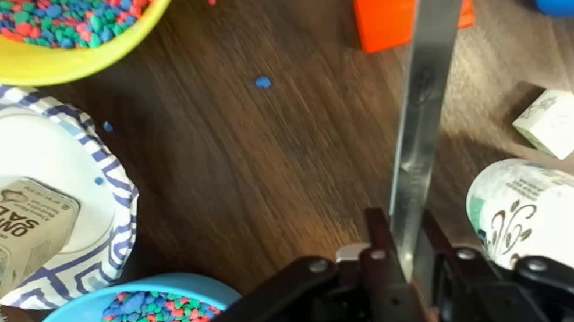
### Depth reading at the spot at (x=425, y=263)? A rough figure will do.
140 mm

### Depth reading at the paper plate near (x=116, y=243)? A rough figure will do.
273 mm

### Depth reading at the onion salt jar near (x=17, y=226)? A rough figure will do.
262 mm

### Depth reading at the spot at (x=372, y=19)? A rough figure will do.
232 mm

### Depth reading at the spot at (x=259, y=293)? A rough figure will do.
108 mm

